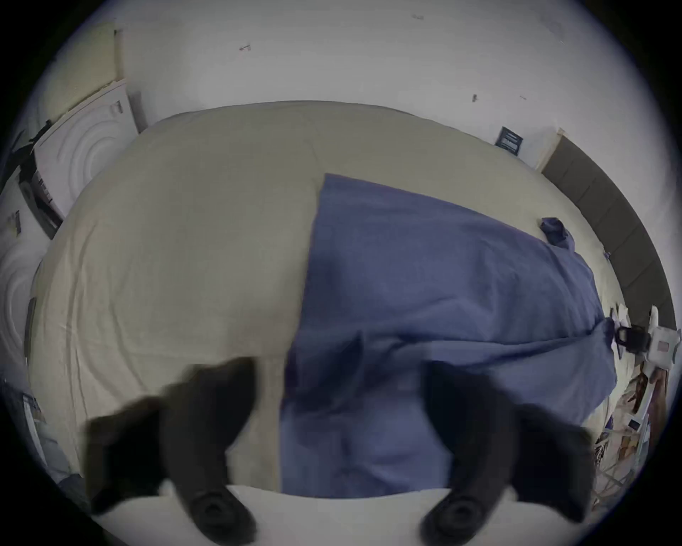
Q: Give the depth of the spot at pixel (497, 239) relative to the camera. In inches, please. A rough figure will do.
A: Roughly 9 in.
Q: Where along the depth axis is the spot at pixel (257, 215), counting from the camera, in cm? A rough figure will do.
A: I'd say 19 cm.
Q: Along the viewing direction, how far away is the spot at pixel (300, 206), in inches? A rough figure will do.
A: I'd say 8 in.
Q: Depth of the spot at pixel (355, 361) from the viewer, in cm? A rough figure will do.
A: Roughly 13 cm from the viewpoint.
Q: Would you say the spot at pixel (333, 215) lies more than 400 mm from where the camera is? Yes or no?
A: No
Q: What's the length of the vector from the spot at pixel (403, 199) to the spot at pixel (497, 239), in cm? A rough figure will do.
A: Just about 14 cm.
